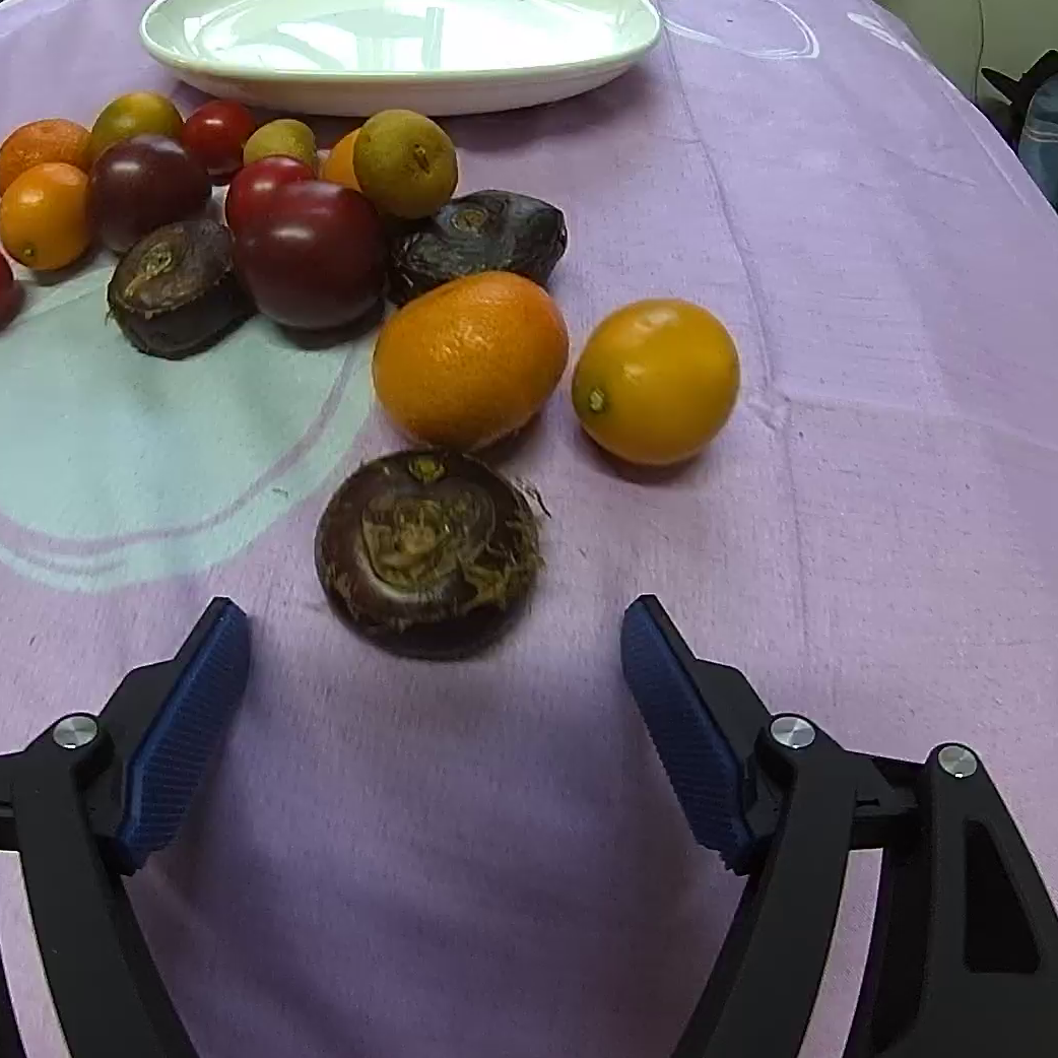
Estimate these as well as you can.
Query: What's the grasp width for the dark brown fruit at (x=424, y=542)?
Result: 39 mm
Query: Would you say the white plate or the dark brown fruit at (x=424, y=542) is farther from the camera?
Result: the white plate
